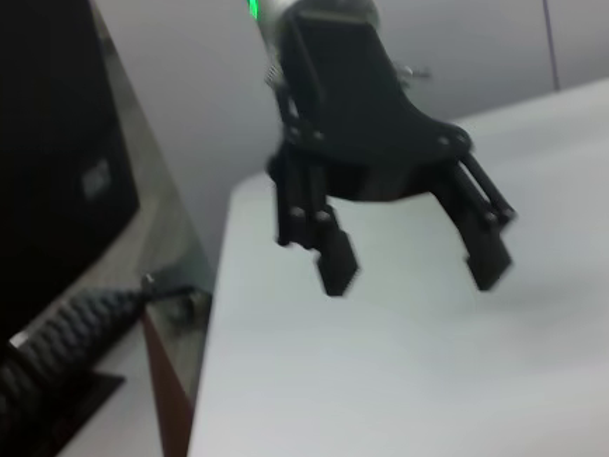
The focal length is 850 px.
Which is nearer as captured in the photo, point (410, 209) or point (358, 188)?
point (358, 188)

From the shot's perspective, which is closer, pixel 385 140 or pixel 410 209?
pixel 385 140

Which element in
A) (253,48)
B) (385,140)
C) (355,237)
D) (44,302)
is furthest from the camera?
(44,302)

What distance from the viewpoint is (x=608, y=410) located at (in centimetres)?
44.1

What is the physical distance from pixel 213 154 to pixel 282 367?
0.368m

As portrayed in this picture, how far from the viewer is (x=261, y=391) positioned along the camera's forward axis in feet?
1.759

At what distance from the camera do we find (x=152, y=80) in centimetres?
82.7

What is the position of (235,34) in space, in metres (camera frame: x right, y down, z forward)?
(-0.064, -0.180, 0.794)

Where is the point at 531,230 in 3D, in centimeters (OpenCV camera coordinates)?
(15.8, 0.1, 58.9)

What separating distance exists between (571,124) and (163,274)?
1.406 metres

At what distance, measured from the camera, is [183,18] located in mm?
789

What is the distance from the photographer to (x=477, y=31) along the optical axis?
0.784 m

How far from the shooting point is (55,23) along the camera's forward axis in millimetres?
892

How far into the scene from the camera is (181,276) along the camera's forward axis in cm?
195.2

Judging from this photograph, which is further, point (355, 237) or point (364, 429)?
point (355, 237)

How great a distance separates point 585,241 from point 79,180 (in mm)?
602

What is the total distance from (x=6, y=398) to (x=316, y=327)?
49.3 cm

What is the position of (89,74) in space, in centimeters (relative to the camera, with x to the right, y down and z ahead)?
(-23.8, -17.0, 95.4)

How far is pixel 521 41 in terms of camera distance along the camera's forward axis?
31.05 inches

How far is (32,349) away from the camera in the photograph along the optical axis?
0.994 m

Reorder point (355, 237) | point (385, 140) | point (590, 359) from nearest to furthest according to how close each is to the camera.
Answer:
point (385, 140), point (590, 359), point (355, 237)

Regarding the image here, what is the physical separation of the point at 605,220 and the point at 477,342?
0.138 metres

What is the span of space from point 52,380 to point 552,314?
0.610m
